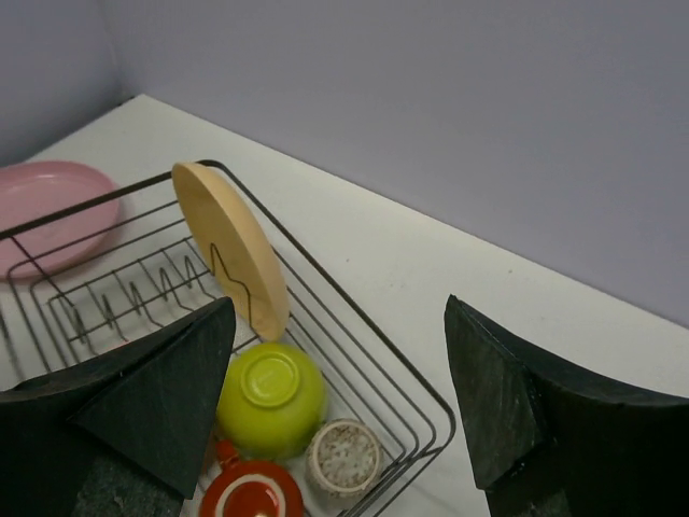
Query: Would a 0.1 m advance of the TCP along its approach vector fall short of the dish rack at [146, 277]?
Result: Yes
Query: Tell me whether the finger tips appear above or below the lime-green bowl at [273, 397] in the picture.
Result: The finger tips appear above the lime-green bowl at [273, 397] in the picture.
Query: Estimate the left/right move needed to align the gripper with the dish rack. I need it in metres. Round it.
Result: Just about 0.25 m left.
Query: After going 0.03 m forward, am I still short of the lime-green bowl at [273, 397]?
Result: Yes
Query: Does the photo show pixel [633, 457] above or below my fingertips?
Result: Pixel [633, 457] appears below the fingertips in the photo.
